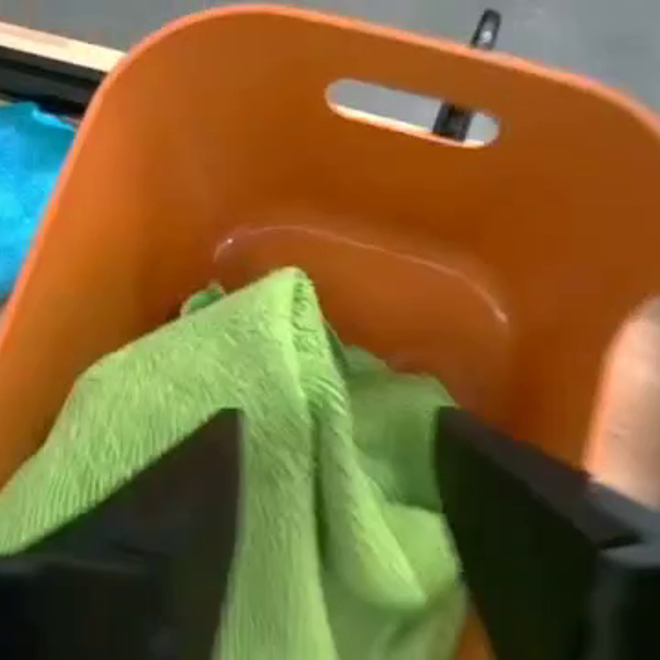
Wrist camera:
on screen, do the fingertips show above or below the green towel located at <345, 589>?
above
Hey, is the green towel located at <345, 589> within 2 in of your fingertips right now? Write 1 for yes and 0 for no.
0
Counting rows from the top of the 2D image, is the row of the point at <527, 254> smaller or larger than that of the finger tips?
smaller
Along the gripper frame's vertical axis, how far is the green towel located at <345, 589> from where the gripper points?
2.6 in down
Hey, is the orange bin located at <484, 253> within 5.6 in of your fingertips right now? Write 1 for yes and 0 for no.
0
